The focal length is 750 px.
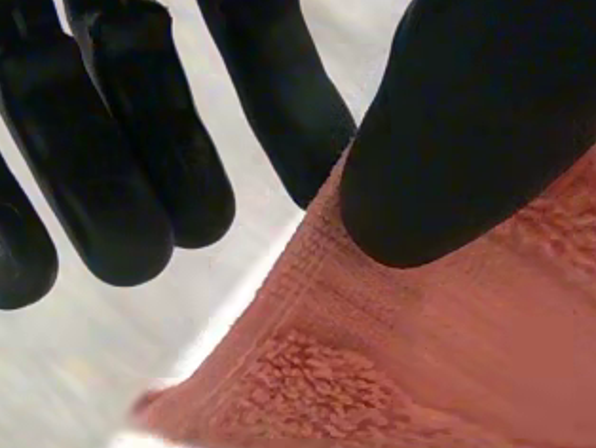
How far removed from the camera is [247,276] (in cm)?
58.9

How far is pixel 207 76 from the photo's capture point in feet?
1.86

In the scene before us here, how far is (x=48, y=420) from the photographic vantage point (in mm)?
536

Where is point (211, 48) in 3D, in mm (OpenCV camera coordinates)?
(-66, -130, 565)

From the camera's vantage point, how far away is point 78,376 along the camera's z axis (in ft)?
1.78

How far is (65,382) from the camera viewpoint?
539mm

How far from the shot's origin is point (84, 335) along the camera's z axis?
0.54m

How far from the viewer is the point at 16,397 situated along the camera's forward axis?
1.725ft

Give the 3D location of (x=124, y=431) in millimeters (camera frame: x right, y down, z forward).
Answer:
(-135, 162, 559)

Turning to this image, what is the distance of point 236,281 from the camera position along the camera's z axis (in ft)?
1.93

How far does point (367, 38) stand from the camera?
2.016 feet
